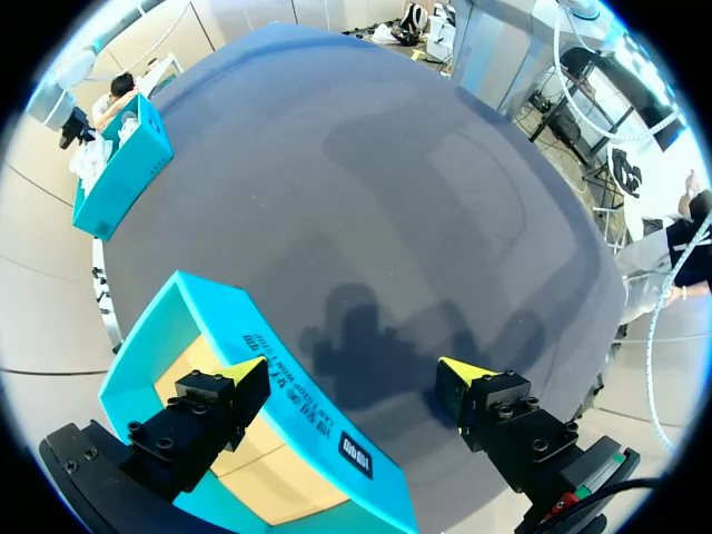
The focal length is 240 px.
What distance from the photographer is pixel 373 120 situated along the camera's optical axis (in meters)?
0.372

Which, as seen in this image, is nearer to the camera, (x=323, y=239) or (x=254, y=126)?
(x=323, y=239)

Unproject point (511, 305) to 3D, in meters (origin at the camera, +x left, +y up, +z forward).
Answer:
(-0.239, -0.050, 0.298)

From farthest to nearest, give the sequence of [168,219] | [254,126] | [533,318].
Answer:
[254,126] → [168,219] → [533,318]

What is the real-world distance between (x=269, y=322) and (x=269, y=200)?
0.187 m

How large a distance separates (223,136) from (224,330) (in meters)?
0.430

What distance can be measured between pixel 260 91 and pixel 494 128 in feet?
1.788

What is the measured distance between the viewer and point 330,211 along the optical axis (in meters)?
0.336

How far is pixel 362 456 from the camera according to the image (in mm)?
209

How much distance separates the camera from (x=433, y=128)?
0.365 meters

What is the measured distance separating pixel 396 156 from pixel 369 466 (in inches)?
17.45

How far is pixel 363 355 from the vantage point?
0.294m

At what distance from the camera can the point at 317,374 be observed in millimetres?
290

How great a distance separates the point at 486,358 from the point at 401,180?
298 millimetres

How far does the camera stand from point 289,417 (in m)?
0.175

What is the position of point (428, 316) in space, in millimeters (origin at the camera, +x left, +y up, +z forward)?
(-101, -59, 301)

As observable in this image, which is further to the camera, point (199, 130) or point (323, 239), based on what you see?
point (199, 130)

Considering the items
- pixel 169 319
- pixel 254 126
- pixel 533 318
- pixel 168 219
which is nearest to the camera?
pixel 169 319

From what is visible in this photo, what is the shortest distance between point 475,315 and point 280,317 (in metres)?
0.272

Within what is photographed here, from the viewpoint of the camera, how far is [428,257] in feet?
1.039

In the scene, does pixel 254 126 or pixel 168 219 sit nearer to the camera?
pixel 168 219

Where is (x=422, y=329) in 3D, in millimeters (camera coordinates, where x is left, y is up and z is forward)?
(-91, -76, 298)

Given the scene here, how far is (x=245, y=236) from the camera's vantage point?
13.14 inches
